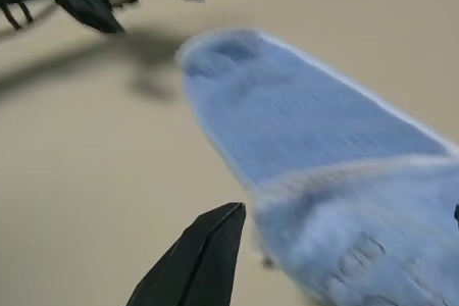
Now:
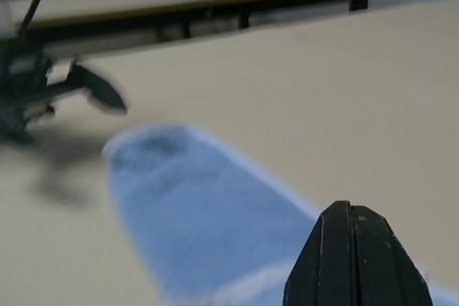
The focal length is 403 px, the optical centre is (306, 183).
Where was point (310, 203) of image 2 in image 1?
[394, 104]
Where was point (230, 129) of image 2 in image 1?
[301, 33]
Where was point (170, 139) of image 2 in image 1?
[243, 43]
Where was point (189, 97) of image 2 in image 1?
[254, 4]
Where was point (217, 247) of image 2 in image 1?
[301, 147]
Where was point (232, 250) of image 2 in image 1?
[316, 150]
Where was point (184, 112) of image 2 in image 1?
[251, 19]
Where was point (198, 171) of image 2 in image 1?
[274, 75]
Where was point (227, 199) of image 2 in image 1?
[307, 101]
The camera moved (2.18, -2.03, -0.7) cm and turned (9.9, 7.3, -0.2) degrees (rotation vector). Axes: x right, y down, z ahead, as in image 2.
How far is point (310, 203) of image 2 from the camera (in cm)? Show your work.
In image 1: (394, 104)
Lens distortion: small
With the camera's turn undone = (394, 104) rotated by (-9.9, -7.3, 0.2) degrees = (340, 176)
Shift in x = 340 − 310 = 30 px
Pixels from centre = 340 − 306 = 34 px
Depth = (focal length × move right − pixels from centre × move ahead) / shift = (403 × 2.18 − 34 × (-0.7)) / 30 = (878.54 − (-23.8)) / 30 = 902.34 / 30 = 30.1 cm
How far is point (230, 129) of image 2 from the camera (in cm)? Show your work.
In image 1: (301, 33)
Lens distortion: small
With the camera's turn undone = (301, 33) rotated by (-9.9, -7.3, 0.2) degrees = (251, 107)
Shift in y = 107 − 129 = -22 px
Pixels from centre = 107 − 183 = -76 px
Depth = (focal length × move down − pixels from centre × move ahead) / shift = (403 × (-2.03) − (-76) × (-0.7)) / (-22) = (-818.09 − 53.2) / (-22) = -871.29 / (-22) = 39.6 cm
